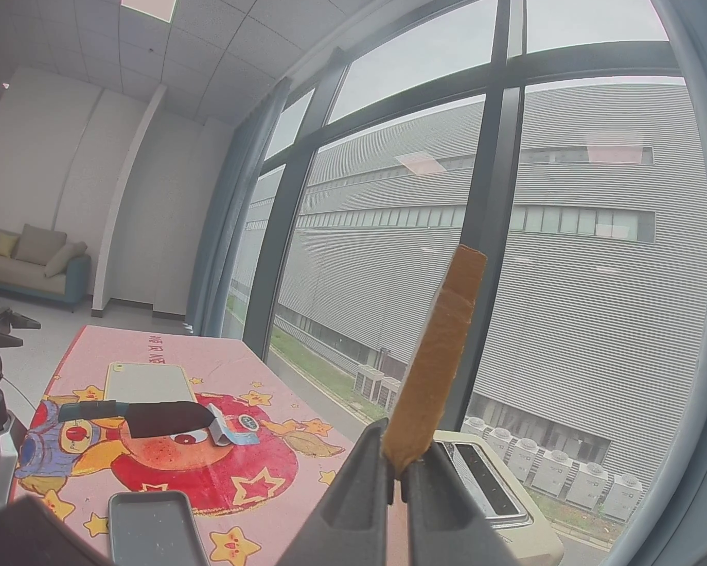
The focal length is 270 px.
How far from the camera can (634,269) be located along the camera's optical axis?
1.328ft

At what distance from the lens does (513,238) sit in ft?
2.21

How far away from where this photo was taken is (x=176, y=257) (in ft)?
11.29

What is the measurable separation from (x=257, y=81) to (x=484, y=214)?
2.95m

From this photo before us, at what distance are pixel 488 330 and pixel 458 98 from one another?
37.16 inches

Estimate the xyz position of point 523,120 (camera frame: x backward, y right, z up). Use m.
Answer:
(-0.695, 0.546, 0.557)

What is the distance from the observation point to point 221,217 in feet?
7.75

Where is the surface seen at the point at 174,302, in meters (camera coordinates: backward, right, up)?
(-3.515, -2.570, -0.263)

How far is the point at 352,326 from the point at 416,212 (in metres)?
0.54

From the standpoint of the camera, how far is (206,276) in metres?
2.30

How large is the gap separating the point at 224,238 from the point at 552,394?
2.45 metres

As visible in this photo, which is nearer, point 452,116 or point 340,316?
point 452,116

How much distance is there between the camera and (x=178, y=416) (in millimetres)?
410

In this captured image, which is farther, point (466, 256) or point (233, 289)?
point (233, 289)

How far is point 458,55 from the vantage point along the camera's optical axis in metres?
0.94

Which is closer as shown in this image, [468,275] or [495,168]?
[468,275]

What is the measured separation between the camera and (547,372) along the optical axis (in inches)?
20.83

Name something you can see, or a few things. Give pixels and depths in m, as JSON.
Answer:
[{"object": "toaster", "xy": [496, 491], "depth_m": 0.200}, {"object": "bread", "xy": [435, 358], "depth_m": 0.070}]
